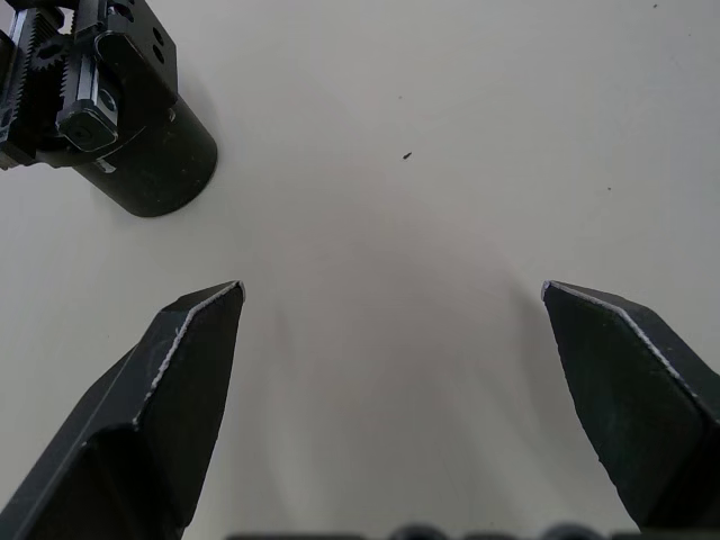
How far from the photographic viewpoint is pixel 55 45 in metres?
0.136

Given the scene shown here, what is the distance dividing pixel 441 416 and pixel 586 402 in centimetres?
3.8

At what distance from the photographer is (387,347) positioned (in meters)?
0.124

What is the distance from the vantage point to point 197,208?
0.174m

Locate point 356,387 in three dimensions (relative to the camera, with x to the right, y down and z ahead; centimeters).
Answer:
(0.0, 3.2, 12.0)

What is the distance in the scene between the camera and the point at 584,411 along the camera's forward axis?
85 mm

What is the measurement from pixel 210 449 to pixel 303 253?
77 millimetres

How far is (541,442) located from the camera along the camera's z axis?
0.103 meters

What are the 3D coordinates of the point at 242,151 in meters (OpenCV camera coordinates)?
(-0.047, -0.048, 0.182)

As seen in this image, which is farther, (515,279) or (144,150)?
(144,150)

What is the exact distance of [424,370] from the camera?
0.119m

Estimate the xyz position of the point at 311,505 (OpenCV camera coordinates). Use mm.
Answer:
(-11, 58, 109)

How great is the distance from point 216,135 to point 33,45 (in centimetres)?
6.8

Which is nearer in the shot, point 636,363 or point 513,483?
point 636,363

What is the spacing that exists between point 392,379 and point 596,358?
0.054 m

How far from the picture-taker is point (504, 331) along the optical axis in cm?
11.7

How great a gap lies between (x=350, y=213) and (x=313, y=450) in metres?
0.074

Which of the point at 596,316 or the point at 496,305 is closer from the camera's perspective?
the point at 596,316

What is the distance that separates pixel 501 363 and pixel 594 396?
0.034 meters

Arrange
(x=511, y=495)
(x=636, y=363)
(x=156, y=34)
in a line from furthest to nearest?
1. (x=156, y=34)
2. (x=511, y=495)
3. (x=636, y=363)

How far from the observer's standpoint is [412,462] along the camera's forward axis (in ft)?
0.358

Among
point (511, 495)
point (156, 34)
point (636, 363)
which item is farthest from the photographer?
point (156, 34)

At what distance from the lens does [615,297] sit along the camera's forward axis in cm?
8.4
